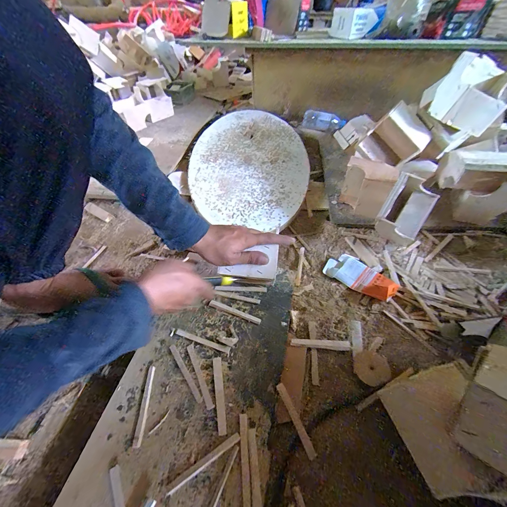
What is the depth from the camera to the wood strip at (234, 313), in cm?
41.7
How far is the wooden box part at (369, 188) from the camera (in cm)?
54.2
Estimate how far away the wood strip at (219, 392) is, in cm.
33.7
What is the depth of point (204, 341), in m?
0.38
